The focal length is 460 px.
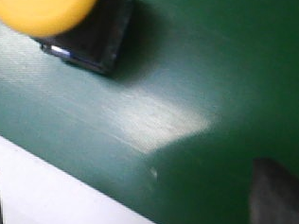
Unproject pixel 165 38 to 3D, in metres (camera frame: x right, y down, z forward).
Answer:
(0.007, -0.032, 0.204)

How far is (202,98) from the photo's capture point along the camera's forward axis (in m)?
0.201

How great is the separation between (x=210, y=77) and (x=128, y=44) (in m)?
0.039

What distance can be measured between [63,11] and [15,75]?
9.6cm

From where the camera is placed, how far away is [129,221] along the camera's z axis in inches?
10.68

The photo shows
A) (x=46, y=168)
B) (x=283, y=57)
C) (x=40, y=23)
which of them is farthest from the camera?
(x=46, y=168)

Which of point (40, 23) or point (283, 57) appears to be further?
point (283, 57)

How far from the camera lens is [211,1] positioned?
0.203 meters

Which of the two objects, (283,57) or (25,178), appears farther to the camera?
(25,178)

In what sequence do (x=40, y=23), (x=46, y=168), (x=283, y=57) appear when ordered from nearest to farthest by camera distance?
(x=40, y=23) < (x=283, y=57) < (x=46, y=168)

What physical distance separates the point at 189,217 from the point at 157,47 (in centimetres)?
7.3

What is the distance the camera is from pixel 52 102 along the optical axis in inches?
8.16

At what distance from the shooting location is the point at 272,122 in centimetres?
19.7

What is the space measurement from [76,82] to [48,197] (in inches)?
3.89

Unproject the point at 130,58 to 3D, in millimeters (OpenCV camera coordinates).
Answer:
(-8, -23, 205)

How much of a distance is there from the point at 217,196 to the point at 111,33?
0.262 ft

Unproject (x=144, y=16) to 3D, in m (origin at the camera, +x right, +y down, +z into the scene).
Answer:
(-0.002, -0.043, 0.205)

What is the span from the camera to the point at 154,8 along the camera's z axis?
205mm

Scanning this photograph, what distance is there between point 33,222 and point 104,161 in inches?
3.88

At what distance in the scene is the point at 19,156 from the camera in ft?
0.921

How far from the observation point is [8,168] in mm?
281

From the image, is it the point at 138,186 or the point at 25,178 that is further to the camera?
the point at 25,178

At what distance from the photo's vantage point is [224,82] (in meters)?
0.200
